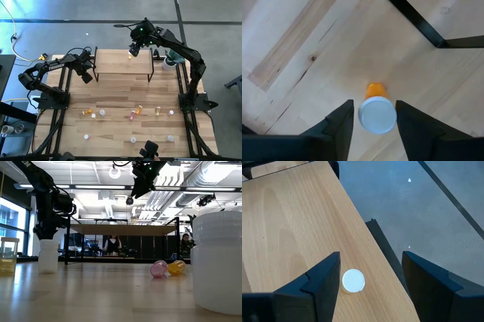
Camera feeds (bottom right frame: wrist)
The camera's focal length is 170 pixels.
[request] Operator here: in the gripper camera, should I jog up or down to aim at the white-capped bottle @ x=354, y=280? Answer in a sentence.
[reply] Nudge it down.
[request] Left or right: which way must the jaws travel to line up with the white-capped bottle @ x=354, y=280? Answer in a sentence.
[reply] I'm going with left.
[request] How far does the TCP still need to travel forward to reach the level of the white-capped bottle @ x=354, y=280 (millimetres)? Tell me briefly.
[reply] Still 64 mm.
